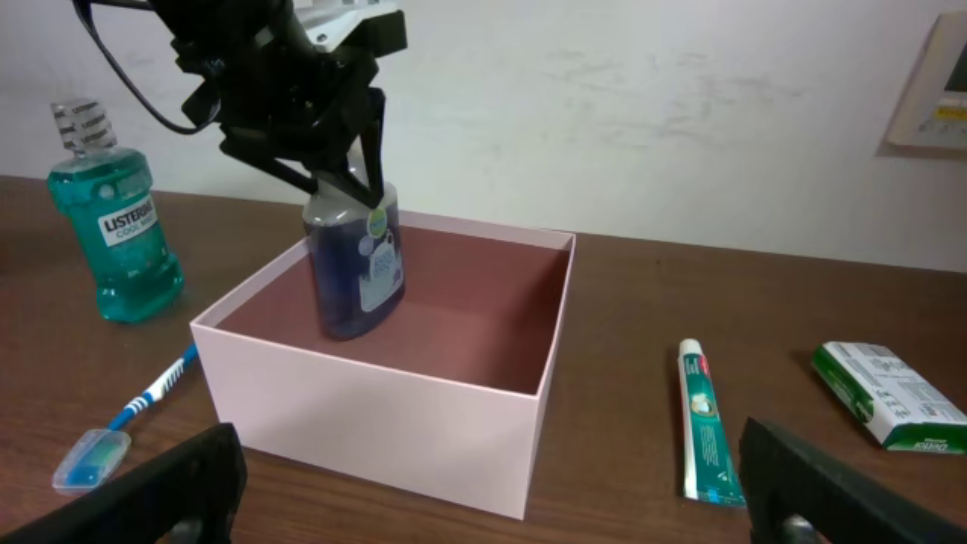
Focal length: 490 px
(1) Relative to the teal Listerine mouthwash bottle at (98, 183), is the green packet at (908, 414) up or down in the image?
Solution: Down
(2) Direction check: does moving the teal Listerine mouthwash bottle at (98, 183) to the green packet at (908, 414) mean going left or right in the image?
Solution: Right
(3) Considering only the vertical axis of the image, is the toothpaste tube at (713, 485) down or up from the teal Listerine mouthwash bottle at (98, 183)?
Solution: Down
